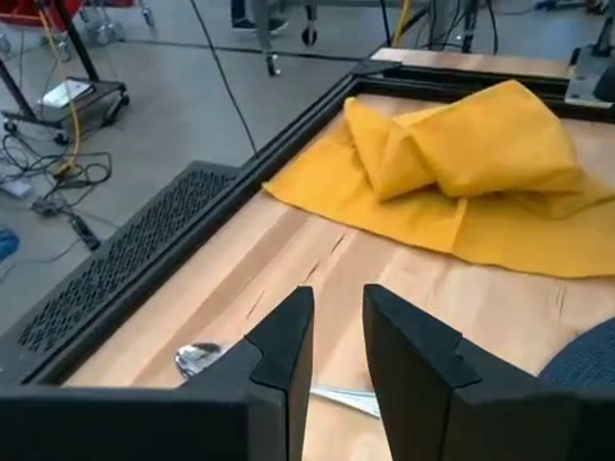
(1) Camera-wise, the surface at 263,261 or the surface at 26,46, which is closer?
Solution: surface at 263,261
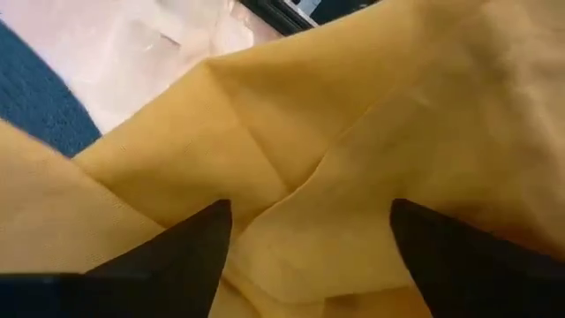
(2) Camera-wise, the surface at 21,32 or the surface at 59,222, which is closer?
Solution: surface at 59,222
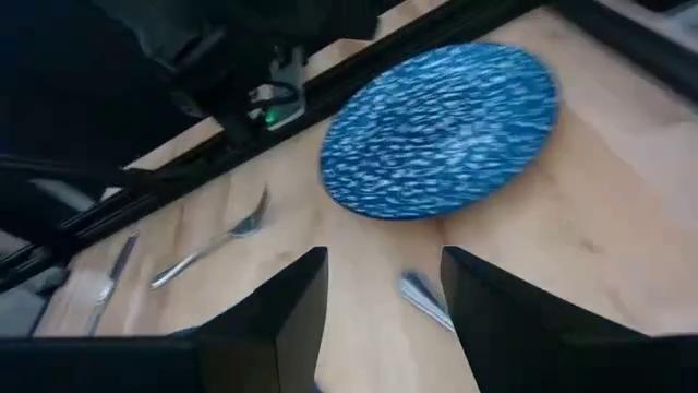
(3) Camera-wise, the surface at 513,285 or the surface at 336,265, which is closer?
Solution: surface at 513,285
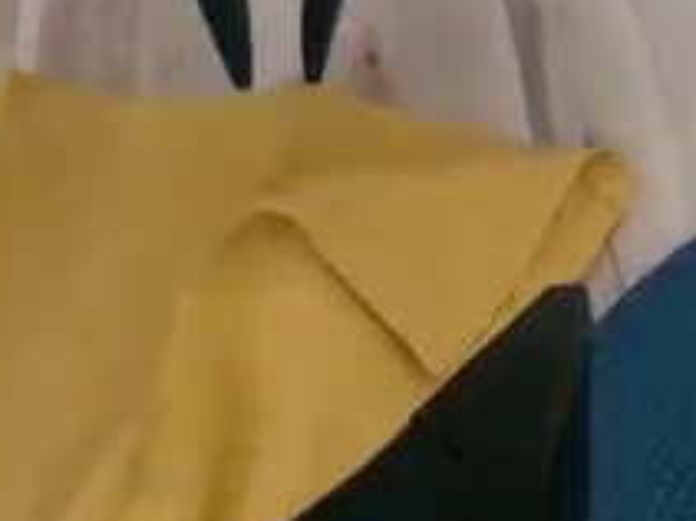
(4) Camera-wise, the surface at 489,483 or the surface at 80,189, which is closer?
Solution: surface at 489,483
